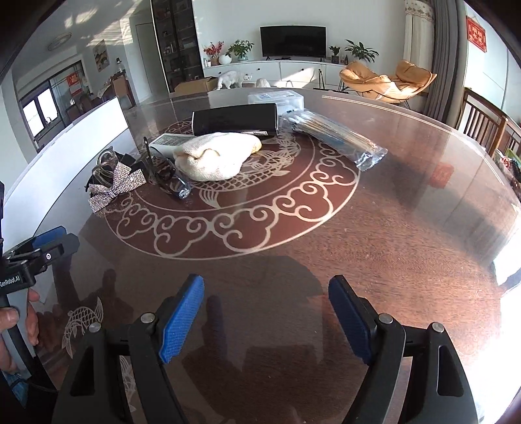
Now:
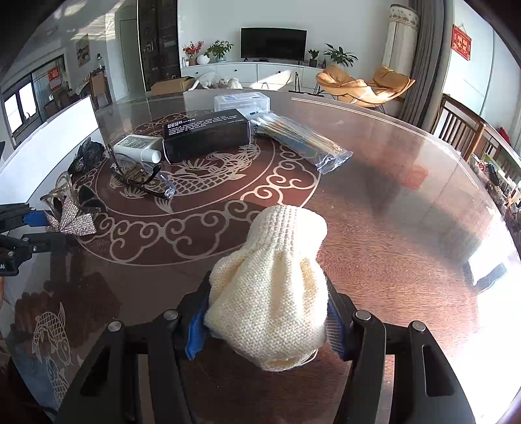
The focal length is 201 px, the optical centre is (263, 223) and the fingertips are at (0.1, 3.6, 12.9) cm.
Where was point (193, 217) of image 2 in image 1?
[242, 212]
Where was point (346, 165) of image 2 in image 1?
[382, 162]
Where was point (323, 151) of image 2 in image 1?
[361, 149]
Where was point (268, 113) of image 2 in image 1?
[304, 111]
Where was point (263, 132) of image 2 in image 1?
[301, 130]
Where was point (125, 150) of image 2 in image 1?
[162, 148]
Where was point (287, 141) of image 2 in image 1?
[326, 138]
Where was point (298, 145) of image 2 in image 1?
[336, 142]
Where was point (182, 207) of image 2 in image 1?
[229, 202]
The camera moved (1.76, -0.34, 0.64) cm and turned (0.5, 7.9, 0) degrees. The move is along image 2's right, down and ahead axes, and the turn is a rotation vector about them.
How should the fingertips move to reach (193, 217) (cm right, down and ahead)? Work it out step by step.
Same point in image 1: (242, 212)
Lens distortion: too large to triangulate
Depth ≈ 16.7 cm
Right of the camera ≈ -6.1 cm
Down from the camera ≈ -0.5 cm
Offset = (right, down, depth) - fingertips = (-6.1, -0.5, 16.7) - (0.1, 3.6, 12.9) = (-6.2, -4.1, 3.8) cm
Between the fingers? no
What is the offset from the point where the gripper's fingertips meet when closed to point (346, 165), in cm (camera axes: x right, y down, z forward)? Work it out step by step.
Same point in image 1: (382, 162)
Lens distortion: too large to triangulate
Depth ≈ 23.1 cm
Right of the camera ≈ 10.5 cm
Down from the camera ≈ -7.4 cm
Offset = (right, down, depth) - fingertips = (10.5, -7.4, 23.1) - (0.1, 3.6, 12.9) = (10.4, -11.0, 10.2) cm
Between the fingers? no
